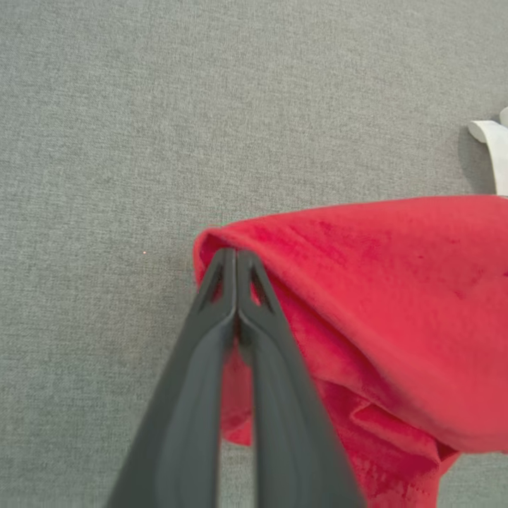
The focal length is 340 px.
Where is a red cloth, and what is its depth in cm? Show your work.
Position in the image: (464, 323)
Opposite edges: (429, 198), (454, 460)
Size in pixels = sqrt((454 - 429)**2 + (460 - 198)**2) = 263 px
Actual size ~ 10.6 cm
Distance from the camera = focal length * actual size / size in pixels = 340 * 10.6 / 263 = 13.7 cm
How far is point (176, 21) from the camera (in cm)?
19.8
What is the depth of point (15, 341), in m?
0.14
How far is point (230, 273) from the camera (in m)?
0.09
